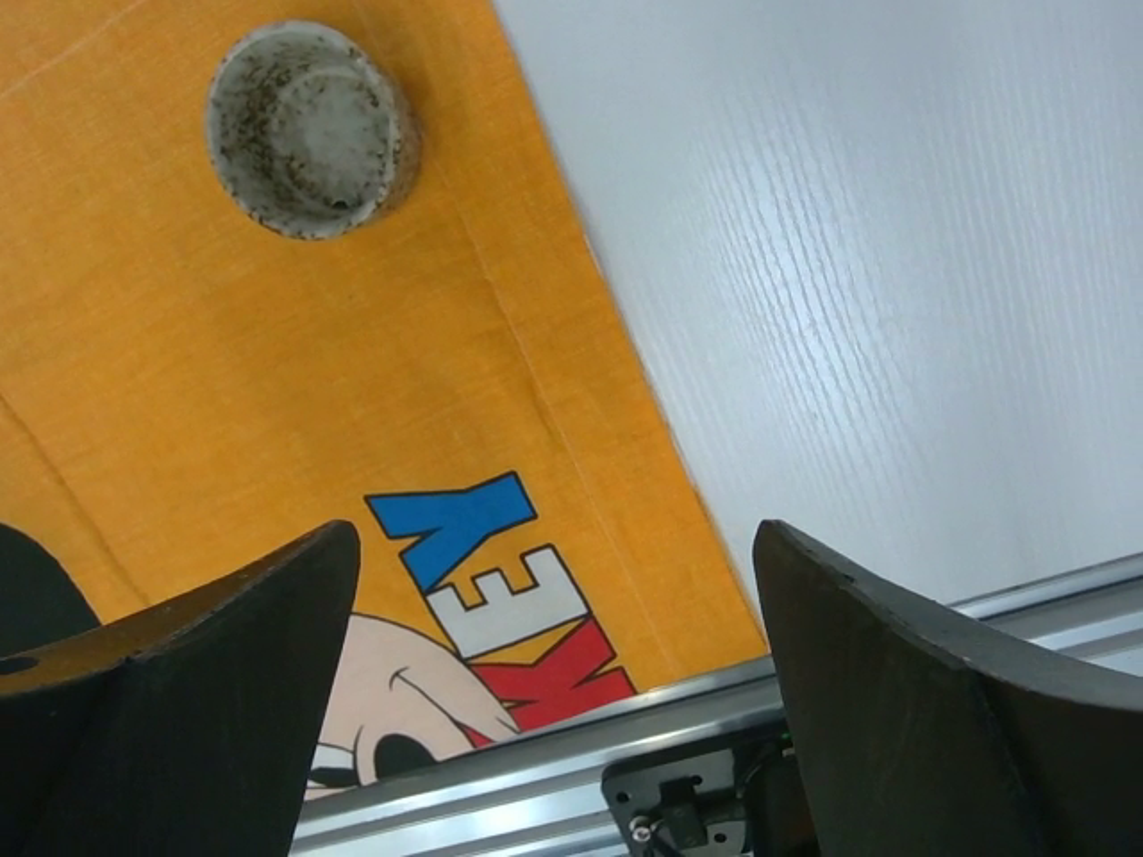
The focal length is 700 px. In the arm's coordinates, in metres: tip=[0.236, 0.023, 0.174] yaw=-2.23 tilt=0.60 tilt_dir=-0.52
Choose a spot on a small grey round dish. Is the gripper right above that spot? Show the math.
Small grey round dish: pixel (311, 133)
Spot straight below the gripper: (594, 379)
Gap right in the picture ≈ -0.114 m
Gap up in the picture ≈ 0.098 m
Picture right, in the arm's axes = (cos(yaw), sin(yaw)) = (cos(-2.23), sin(-2.23)) = (-0.612, -0.790)
Picture up, in the arm's axes = (-sin(yaw), cos(yaw)) = (0.790, -0.612)
Move = gap right × picture right + gap up × picture up = -0.114 × (-0.612, -0.790) + 0.098 × (0.790, -0.612) = (0.147, 0.030) m
Goal = tip + move = (0.236, 0.023) + (0.147, 0.030) = (0.383, 0.053) m
Length of the move = √(0.147² + 0.030²) = 0.150 m
Lined up (within 0.02 m)? 0.150 ≥ 0.02, so no
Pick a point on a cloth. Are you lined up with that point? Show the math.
Cloth: pixel (220, 384)
Spot straight below the gripper: (594, 379)
Gap right in the picture ≈ -0.169 m
Gap up in the picture ≈ -0.007 m
Picture right, in the arm's axes = (cos(yaw), sin(yaw)) = (cos(-2.23), sin(-2.23)) = (-0.612, -0.790)
Picture up, in the arm's axes = (-sin(yaw), cos(yaw)) = (0.790, -0.612)
Move = gap right × picture right + gap up × picture up = -0.169 × (-0.612, -0.790) + (-0.007) × (0.790, -0.612) = (0.098, 0.138) m
Goal = tip + move = (0.236, 0.023) + (0.098, 0.138) = (0.334, 0.161) m
Length of the move = √(0.098² + 0.138²) = 0.169 m
Lined up (within 0.02 m)? 0.169 ≥ 0.02, so no
